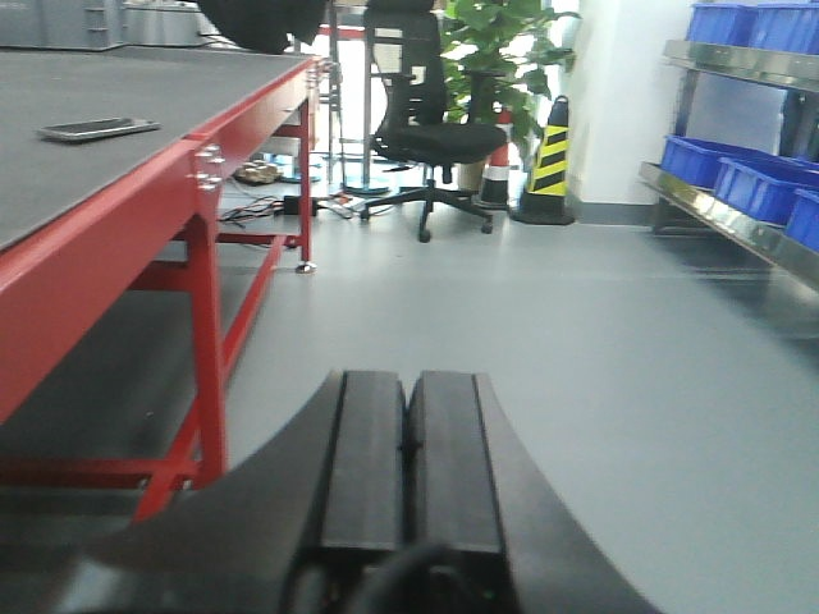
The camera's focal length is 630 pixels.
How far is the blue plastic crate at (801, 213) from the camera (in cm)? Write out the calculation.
True size ≈ 17.5 cm
Opposite edges: (801, 189), (801, 242)
Apparent size = 242 - 189 = 53 px
Distance = focal length × true size / apparent size = 630 × 17.5 / 53 = 208.0 cm
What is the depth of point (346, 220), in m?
3.216
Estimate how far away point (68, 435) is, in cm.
151.8
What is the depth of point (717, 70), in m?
2.471
